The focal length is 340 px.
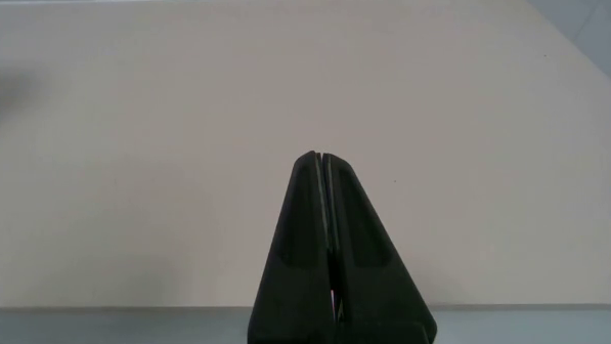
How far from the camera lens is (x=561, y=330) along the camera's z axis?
28.3 cm

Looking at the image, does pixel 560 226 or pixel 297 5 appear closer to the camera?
pixel 560 226

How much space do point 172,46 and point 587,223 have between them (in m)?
0.577

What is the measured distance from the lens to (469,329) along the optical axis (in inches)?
11.25

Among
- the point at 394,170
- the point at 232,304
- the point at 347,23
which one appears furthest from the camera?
the point at 347,23

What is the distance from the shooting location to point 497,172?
0.366 metres

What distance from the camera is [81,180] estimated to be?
0.352m

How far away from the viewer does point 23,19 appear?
1.939 feet

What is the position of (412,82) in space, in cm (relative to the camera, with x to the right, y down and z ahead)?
(14.6, -12.3, 46.6)

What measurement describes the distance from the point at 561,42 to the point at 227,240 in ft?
1.877

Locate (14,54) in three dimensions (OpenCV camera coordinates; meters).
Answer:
(-0.458, -0.185, 0.516)

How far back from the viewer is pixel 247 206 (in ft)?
1.098

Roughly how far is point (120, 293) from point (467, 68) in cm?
50.5

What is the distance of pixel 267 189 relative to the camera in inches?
13.70

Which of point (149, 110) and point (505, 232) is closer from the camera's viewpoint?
point (505, 232)

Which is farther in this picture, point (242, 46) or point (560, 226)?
point (242, 46)

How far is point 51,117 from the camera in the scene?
41.7 centimetres

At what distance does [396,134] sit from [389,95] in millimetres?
72

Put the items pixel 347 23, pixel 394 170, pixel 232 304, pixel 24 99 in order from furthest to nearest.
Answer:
pixel 347 23 → pixel 24 99 → pixel 394 170 → pixel 232 304

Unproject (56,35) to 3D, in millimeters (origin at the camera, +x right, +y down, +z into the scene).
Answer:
(-420, -231, 554)

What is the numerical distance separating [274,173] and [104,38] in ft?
1.367

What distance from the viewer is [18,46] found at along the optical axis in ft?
1.747

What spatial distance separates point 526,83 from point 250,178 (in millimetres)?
393
